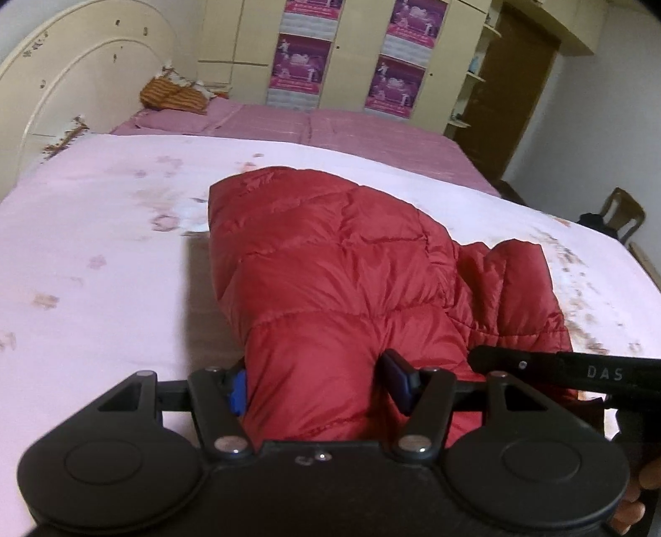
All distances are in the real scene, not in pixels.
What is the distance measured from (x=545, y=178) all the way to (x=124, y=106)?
3434mm

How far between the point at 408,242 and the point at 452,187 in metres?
0.499

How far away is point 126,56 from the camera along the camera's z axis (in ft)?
2.867

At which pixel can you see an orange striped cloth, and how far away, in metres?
[172,96], 1.268 metres

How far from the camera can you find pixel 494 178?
307.8 centimetres

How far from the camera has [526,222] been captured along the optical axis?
617 mm

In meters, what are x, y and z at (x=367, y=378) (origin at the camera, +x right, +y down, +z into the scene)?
(0.015, 0.045, 0.121)

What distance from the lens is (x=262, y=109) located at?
65.80 inches

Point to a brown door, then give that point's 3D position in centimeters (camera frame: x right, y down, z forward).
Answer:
(511, 102), at (184.7, -171.5, 246.0)

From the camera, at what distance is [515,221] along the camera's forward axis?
1.956 feet

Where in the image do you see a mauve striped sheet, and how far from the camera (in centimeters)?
(331,127), 154.8 centimeters

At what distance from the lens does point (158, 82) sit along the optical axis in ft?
3.944

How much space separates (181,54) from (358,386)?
83.87 inches

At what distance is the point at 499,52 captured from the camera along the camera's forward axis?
2.110m

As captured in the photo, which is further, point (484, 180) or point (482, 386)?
point (484, 180)

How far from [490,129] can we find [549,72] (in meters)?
1.043

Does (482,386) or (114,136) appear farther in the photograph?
(114,136)

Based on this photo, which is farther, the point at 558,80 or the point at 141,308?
the point at 558,80

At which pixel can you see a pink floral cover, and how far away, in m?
[101, 257], 0.261 m

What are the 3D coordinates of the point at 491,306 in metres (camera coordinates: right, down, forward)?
(0.107, 0.025, 0.187)

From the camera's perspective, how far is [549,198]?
98.06 inches

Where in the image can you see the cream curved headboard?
(72, 81)

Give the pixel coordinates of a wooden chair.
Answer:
[624, 211]
